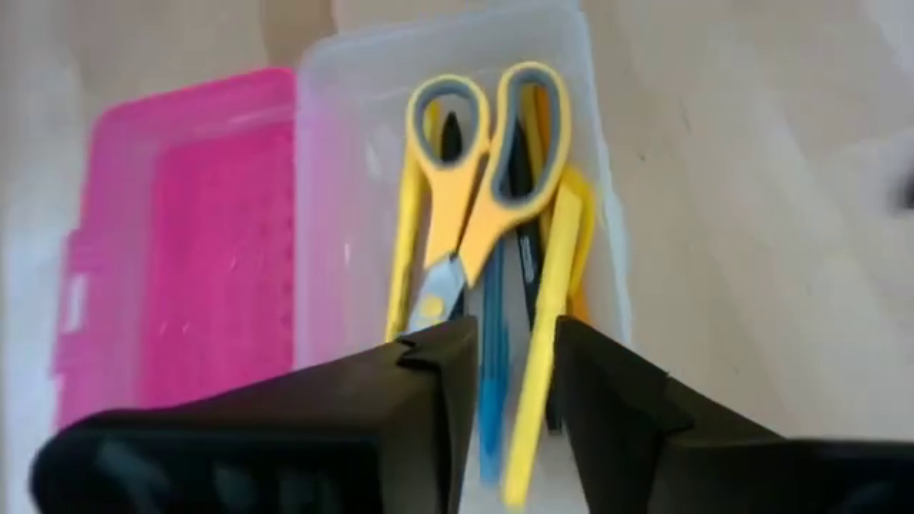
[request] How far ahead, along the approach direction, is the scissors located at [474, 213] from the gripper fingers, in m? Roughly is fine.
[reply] 0.10m
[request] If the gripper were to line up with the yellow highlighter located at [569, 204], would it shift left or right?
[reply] right
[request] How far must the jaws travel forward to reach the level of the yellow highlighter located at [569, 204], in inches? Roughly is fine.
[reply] 4in
